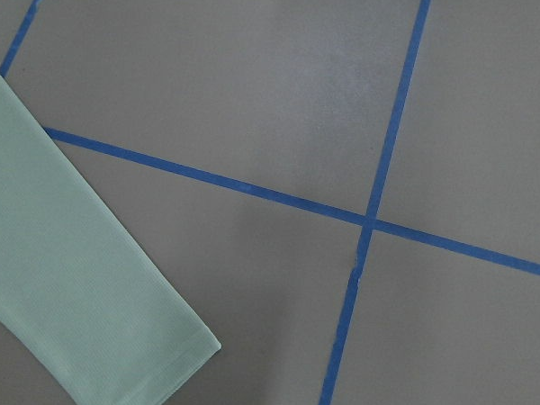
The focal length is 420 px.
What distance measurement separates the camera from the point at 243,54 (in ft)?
1.416

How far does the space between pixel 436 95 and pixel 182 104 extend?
256 mm

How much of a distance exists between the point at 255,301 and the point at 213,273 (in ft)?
0.151

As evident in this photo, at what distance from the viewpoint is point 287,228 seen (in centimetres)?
39.1

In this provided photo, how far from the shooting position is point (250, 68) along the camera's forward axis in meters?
0.428

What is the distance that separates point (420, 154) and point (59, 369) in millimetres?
386

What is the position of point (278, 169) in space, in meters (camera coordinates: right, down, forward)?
(0.008, -0.032, 0.404)

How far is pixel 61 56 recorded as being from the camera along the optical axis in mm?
438

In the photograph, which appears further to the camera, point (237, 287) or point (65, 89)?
point (65, 89)

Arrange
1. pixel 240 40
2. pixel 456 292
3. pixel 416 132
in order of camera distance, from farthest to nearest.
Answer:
pixel 240 40
pixel 416 132
pixel 456 292

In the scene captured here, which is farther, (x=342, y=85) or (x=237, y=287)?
(x=342, y=85)

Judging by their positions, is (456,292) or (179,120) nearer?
(456,292)

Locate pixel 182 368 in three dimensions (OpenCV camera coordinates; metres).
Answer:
(-0.077, 0.146, 0.366)

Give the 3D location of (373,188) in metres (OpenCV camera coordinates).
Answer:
(0.099, -0.013, 0.396)

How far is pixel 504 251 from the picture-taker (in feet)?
1.245

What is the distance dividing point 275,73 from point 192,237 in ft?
0.609

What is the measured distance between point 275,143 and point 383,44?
15.4 centimetres

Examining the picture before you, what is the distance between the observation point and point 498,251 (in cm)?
38.0

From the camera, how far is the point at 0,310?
0.383 m

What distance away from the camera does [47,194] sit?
0.406m

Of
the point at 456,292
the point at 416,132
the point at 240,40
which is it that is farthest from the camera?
the point at 240,40

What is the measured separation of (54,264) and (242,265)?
0.176 metres

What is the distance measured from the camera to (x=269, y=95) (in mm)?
421
